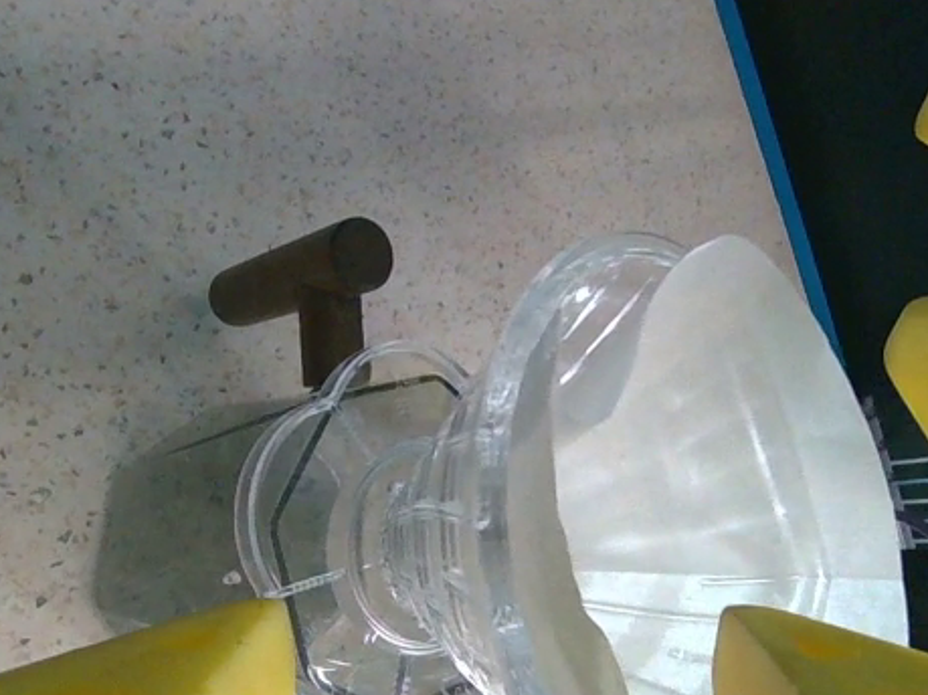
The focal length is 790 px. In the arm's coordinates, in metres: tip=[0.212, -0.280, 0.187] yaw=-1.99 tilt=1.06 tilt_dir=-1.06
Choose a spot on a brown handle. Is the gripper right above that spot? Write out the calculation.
Brown handle: pixel (300, 279)
Where the gripper would land: (29, 617)
Offset right in the image ~ 0.030 m
Offset up in the image ~ 0.086 m
Image right, in the arm's axes = (cos(yaw), sin(yaw)) = (cos(-1.99), sin(-1.99)) = (-0.407, -0.913)
Image up, in the arm's axes = (-sin(yaw), cos(yaw)) = (0.913, -0.407)
Move = offset right * image right + offset up * image up = 0.030 * (-0.407, -0.913) + 0.086 * (0.913, -0.407) = (0.066, -0.062) m
Target = tip + move = (0.212, -0.280) + (0.066, -0.062) = (0.278, -0.342) m
Length of the move = sqrt(0.066**2 + (-0.062)**2) = 0.091 m
Lined up (within 0.02 m)? 0.091 >= 0.02, so no
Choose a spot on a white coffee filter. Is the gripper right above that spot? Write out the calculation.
White coffee filter: pixel (747, 459)
Where the gripper would land: (29, 617)
Offset right in the image ~ 0.087 m
Offset up in the image ~ 0.034 m
Image right, in the arm's axes = (cos(yaw), sin(yaw)) = (cos(-1.99), sin(-1.99)) = (-0.407, -0.913)
Image up, in the arm's axes = (-sin(yaw), cos(yaw)) = (0.913, -0.407)
Move = offset right * image right + offset up * image up = 0.087 * (-0.407, -0.913) + 0.034 * (0.913, -0.407) = (-0.004, -0.093) m
Target = tip + move = (0.212, -0.280) + (-0.004, -0.093) = (0.208, -0.373) m
Length of the move = sqrt((-0.004)**2 + (-0.093)**2) = 0.093 m
Lined up (within 0.02 m)? 0.093 >= 0.02, so no
